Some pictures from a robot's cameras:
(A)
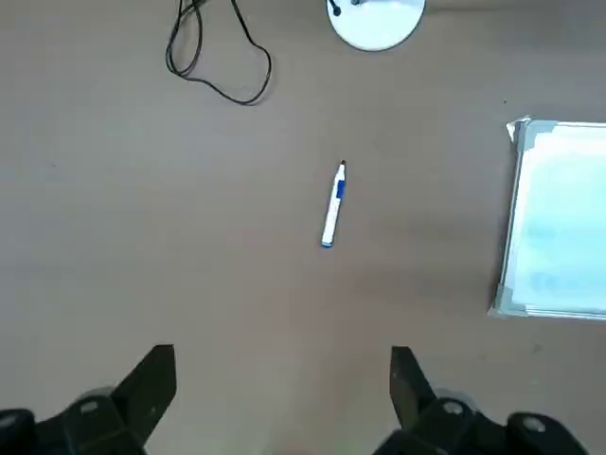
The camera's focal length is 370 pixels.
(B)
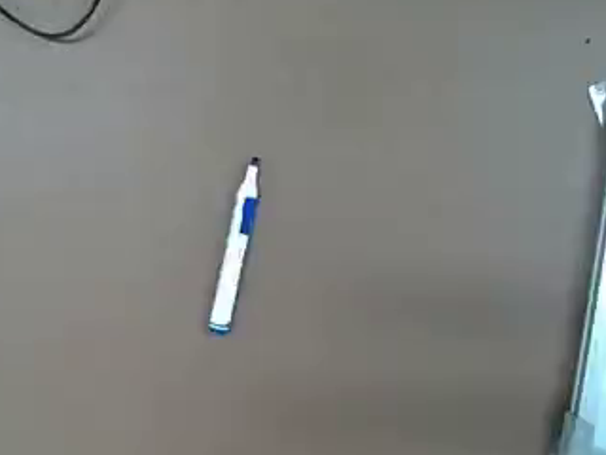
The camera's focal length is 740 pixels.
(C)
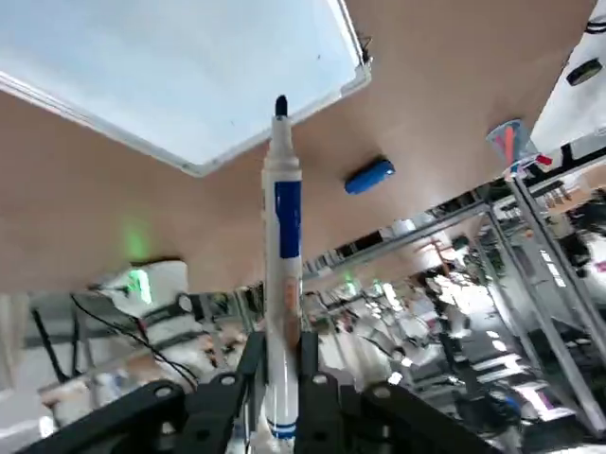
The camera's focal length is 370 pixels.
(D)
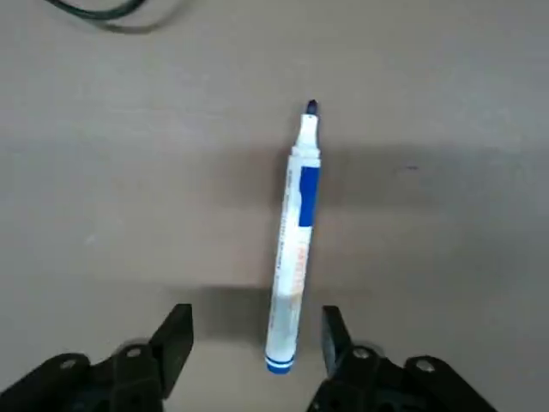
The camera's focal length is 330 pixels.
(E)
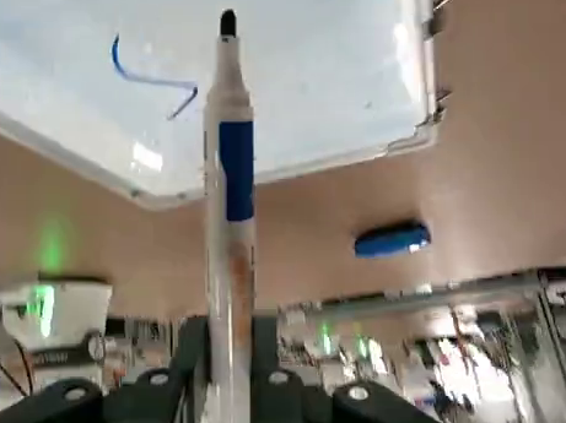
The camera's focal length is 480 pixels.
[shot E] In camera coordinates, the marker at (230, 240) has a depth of 133 mm.
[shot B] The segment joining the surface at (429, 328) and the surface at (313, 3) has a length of 259 mm.
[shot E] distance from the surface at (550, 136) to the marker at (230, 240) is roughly 462 mm
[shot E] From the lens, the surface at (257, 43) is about 281 mm away.
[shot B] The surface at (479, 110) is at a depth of 583 mm.
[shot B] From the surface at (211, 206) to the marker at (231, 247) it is 36 mm.
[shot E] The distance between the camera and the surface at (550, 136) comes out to 487 mm.
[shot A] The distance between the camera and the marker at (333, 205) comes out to 570 mm.
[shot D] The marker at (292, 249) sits 160 mm from the camera.
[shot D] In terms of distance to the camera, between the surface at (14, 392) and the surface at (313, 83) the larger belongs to the surface at (313, 83).
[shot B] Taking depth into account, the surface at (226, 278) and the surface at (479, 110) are 224 mm apart.
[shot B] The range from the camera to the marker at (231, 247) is 561 mm.
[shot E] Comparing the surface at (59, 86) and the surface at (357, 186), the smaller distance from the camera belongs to the surface at (59, 86).
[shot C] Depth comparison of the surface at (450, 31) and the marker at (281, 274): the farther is the surface at (450, 31).
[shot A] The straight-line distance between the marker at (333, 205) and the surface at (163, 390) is 461 mm.
